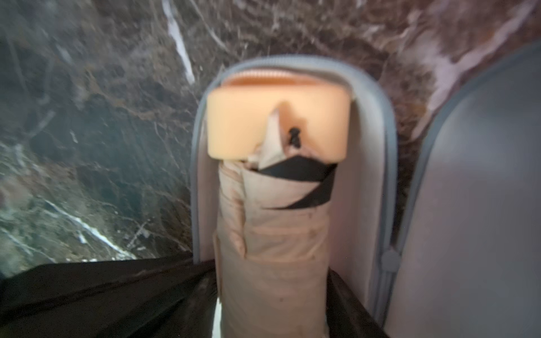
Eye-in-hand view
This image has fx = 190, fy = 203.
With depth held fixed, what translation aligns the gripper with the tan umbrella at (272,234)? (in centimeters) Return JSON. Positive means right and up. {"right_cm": 0.1, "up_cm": 4.2}
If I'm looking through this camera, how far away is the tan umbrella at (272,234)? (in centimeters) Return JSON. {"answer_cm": 6.4}
